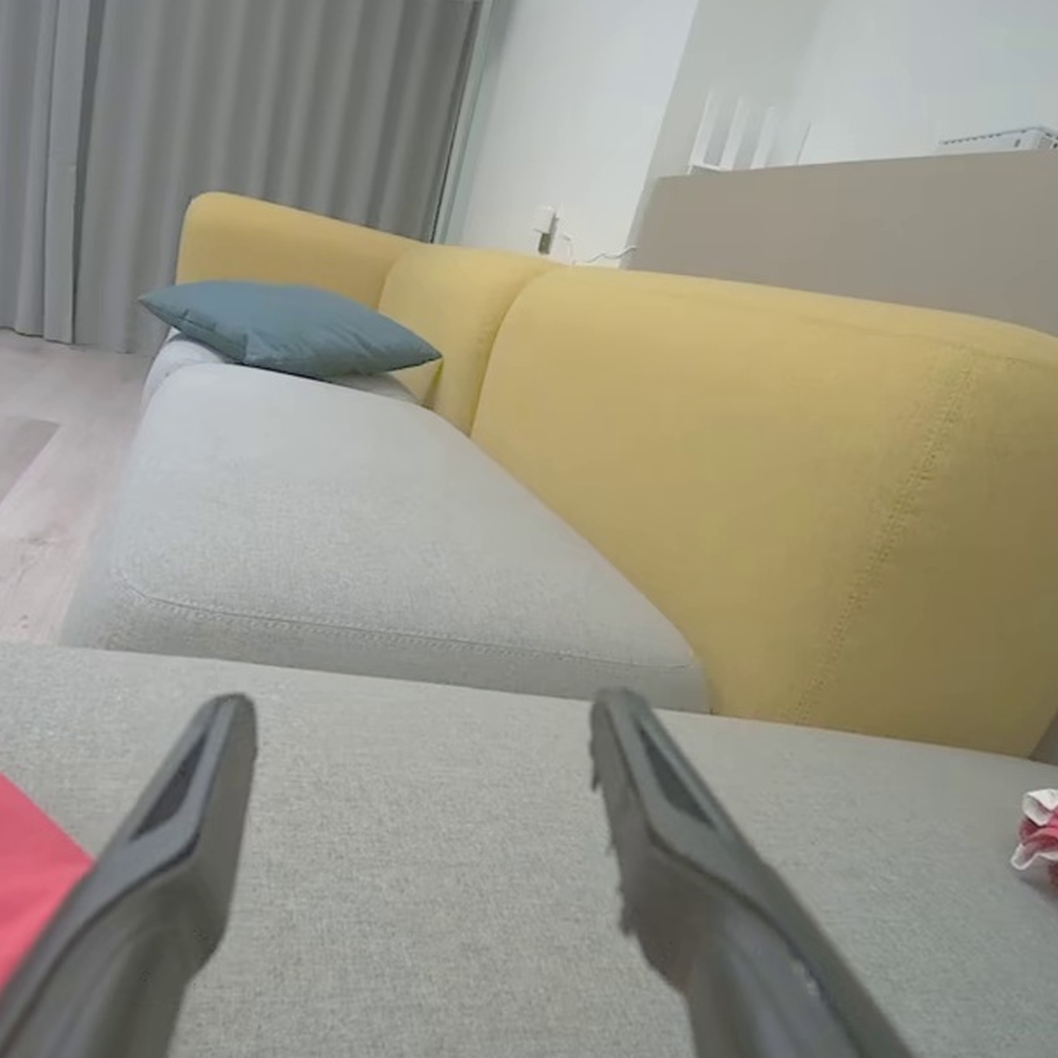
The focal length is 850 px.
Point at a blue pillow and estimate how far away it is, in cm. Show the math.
Position in the image: (297, 330)
Opposite edges: (141, 299), (439, 357)
Apparent size = sqrt((439 - 141)^2 + (357 - 299)^2) = 304 px
True size: about 65.0 cm
Distance = focal length * true size / apparent size = 850 * 65.0 / 304 = 181.7 cm
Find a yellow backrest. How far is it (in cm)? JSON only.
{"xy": [861, 473], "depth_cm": 70.1}
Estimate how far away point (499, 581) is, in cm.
76.5
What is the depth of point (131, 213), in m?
3.35
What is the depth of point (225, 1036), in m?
0.25
